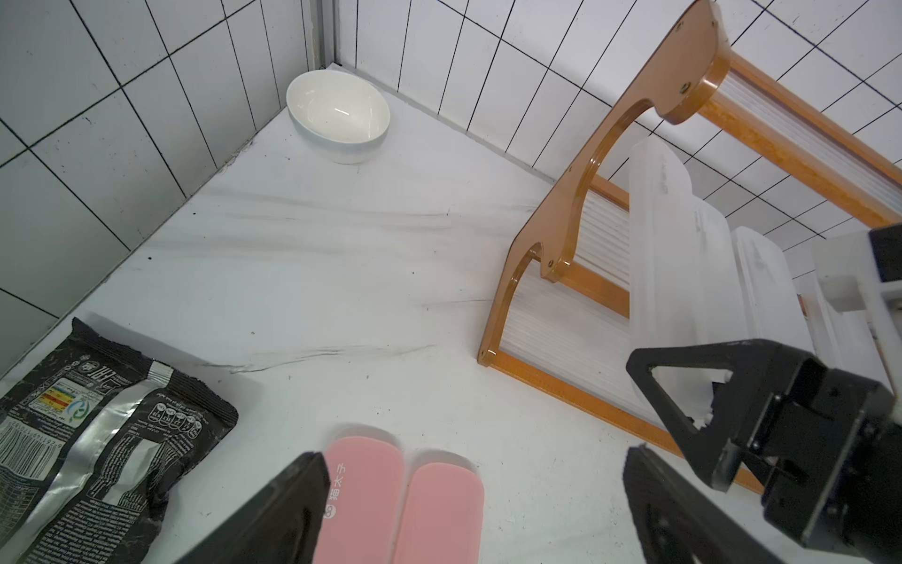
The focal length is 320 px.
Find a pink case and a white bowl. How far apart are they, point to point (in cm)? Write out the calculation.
Pink case: pixel (439, 531), depth ≈ 29.7 cm
White bowl: pixel (339, 112), depth ≈ 45.0 cm
Difference in the image plane ≈ 47.2 cm
Depth difference = 45.0 - 29.7 = 15.3 cm
Distance = √(difference in the image plane² + depth difference²) = √(47.2² + 15.3²) = 49.6 cm
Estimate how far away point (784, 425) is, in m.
0.132
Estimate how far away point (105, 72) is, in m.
0.276
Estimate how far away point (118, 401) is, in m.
0.238
